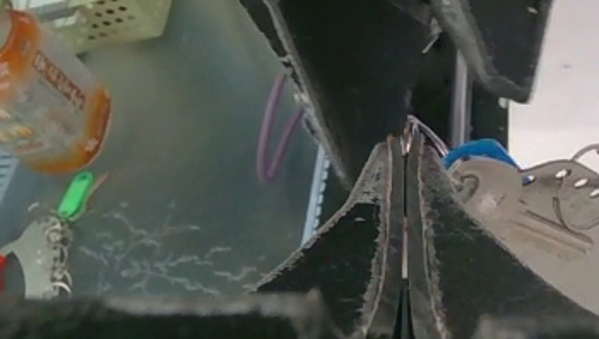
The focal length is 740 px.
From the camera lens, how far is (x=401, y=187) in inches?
4.57

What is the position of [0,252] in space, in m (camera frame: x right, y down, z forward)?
(-0.269, 0.072, 0.738)

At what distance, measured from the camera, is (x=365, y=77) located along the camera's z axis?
0.205 meters

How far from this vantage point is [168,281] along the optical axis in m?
0.646

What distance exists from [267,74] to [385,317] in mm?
658

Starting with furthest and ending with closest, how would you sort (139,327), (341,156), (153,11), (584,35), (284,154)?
(153,11), (284,154), (584,35), (341,156), (139,327)

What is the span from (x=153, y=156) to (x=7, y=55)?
154 mm

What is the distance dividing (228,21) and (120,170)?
0.609 ft

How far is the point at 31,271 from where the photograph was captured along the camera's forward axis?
2.322 feet

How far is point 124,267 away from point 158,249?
1.30 inches

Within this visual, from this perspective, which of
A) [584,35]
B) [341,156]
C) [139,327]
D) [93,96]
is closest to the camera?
[139,327]

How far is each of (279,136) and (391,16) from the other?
45.6 cm

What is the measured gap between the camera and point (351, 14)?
0.213 metres

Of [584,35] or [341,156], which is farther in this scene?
[584,35]

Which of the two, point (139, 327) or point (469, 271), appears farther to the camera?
point (469, 271)

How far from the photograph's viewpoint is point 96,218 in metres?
0.715

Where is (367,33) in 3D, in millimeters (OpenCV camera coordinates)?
(20, -40, 213)

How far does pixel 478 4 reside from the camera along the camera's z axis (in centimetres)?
14.8

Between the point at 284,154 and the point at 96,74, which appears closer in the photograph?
the point at 284,154

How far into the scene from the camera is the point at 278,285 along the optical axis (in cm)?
8.3

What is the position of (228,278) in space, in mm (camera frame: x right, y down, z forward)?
(-54, 85, 623)

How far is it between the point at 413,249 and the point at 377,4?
14.3 centimetres

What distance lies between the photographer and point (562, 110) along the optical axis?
1.891 ft
